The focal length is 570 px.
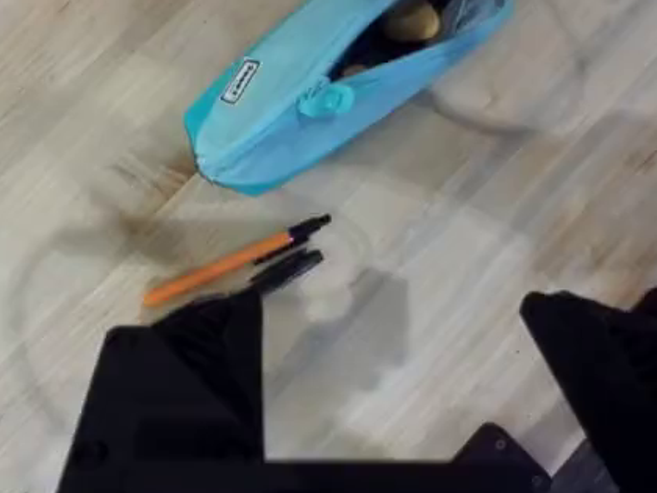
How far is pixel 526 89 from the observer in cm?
47.0

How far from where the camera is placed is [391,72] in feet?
1.125

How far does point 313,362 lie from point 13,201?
0.240 meters

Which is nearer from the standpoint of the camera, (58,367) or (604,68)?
(58,367)

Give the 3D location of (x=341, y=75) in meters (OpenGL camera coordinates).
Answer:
(0.008, 0.115, -0.393)

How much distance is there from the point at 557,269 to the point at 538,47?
0.175 metres

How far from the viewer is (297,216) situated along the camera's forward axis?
42.0cm

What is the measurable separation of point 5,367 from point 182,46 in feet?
0.841

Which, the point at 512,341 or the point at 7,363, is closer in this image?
the point at 7,363

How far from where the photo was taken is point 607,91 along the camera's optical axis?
488 mm

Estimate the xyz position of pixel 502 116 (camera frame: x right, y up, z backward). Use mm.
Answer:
(134, 101, -464)

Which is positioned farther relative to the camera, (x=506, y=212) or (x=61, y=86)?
(x=506, y=212)

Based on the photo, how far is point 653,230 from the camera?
1.614 feet

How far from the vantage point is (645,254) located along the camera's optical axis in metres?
0.489

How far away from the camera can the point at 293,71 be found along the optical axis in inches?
13.20

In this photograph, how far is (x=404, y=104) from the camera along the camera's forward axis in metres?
0.445

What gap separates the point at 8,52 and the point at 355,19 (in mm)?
238
